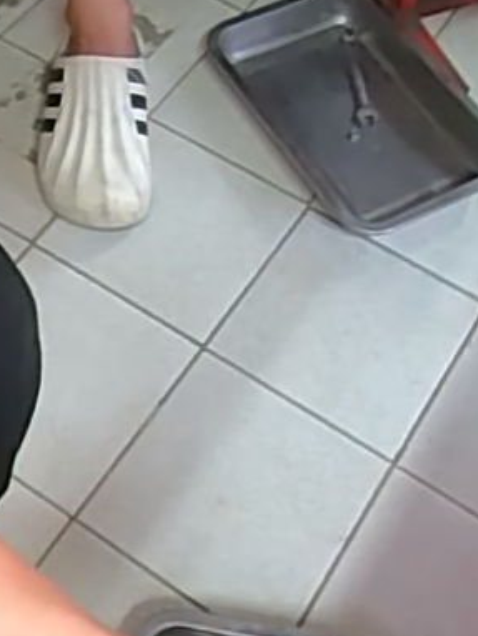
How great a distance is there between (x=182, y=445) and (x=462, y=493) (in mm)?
240

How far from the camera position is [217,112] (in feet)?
3.409

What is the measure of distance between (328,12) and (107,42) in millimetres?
264

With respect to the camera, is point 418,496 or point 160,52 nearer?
point 418,496

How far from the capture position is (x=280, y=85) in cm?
105.1

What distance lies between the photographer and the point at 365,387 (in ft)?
2.935

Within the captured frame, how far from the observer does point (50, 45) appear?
41.88 inches

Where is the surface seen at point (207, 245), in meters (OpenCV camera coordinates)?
(-0.031, -0.070, 0.959)

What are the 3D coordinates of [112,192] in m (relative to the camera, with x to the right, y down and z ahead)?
(-0.118, -0.117, 0.910)

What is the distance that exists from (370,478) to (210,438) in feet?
0.460

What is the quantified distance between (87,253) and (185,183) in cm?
13.1

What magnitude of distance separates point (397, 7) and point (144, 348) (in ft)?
1.601

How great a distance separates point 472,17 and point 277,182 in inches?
12.79

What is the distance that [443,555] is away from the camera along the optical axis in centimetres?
82.6

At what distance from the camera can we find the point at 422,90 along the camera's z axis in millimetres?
1059

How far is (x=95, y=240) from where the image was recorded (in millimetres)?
957

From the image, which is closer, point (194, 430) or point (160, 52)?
point (194, 430)

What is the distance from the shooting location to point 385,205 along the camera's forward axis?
3.215ft

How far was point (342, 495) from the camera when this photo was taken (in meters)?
0.843

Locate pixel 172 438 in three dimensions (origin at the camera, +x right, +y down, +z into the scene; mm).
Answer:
(-58, 104, 854)
